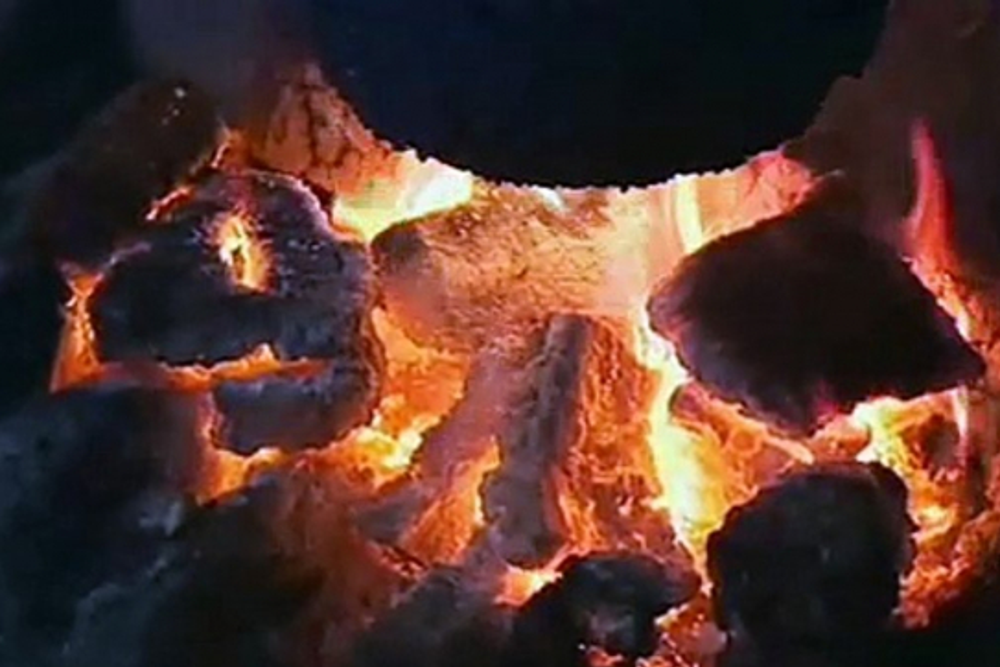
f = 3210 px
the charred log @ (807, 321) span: 0.13 m
